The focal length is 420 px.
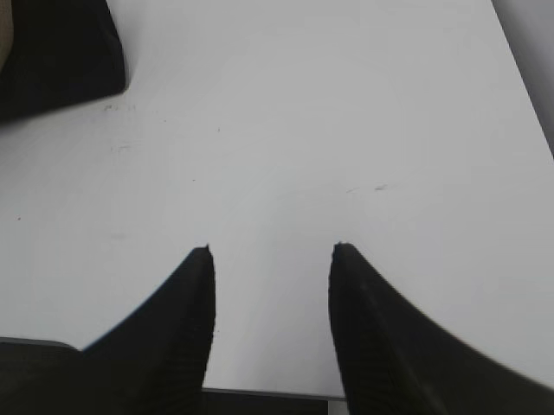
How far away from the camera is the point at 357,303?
92 millimetres

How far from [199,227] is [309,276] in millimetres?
101

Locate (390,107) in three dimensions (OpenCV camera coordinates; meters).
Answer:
(0.114, -0.086, 0.434)

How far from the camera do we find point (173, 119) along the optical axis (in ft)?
1.40

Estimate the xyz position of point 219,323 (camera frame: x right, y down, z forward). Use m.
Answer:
(-0.044, 0.098, 0.314)

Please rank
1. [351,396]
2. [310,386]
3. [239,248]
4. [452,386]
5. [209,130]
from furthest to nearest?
[209,130], [239,248], [310,386], [351,396], [452,386]

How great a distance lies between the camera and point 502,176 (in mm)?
385

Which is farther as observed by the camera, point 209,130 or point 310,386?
point 209,130

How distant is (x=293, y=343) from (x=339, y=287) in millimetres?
216

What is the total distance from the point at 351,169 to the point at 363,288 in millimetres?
305

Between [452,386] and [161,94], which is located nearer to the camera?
[452,386]

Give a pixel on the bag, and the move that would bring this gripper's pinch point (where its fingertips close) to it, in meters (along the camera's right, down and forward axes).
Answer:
(61, 52), offset (-0.197, -0.153, 0.269)

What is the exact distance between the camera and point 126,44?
486 mm

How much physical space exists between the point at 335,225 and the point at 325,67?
0.20m

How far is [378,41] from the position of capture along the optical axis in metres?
0.49

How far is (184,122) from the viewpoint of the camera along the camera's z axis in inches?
16.69

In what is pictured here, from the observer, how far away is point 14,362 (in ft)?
0.95

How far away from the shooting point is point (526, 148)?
0.40 meters
